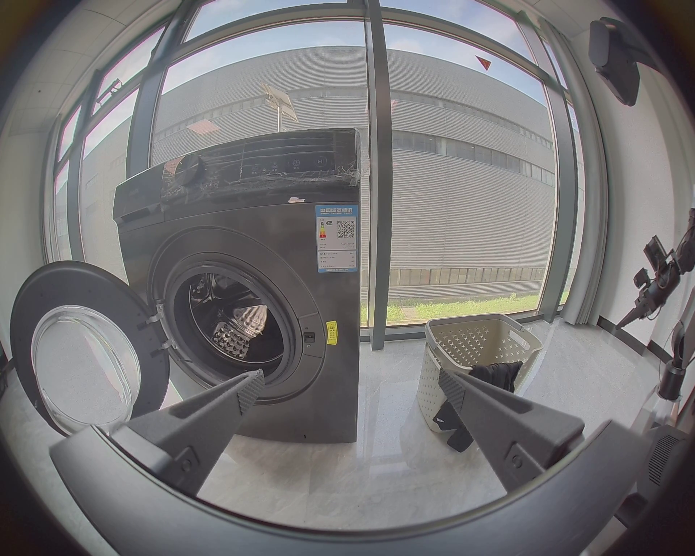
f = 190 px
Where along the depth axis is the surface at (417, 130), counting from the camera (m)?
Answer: 0.751 m.
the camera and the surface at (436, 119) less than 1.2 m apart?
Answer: yes
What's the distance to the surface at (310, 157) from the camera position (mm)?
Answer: About 256 mm from the camera.
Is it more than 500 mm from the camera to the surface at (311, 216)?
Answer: no
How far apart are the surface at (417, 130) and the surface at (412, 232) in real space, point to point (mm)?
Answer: About 526 mm.
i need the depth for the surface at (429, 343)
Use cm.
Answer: The depth is 55.3 cm.
